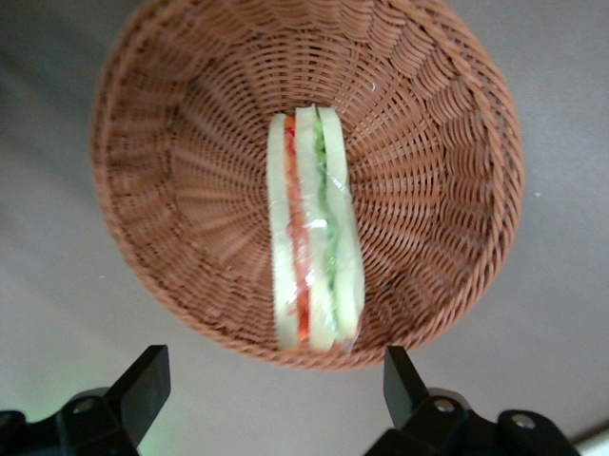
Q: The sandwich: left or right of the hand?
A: right
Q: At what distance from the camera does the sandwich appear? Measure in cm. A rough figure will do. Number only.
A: 21
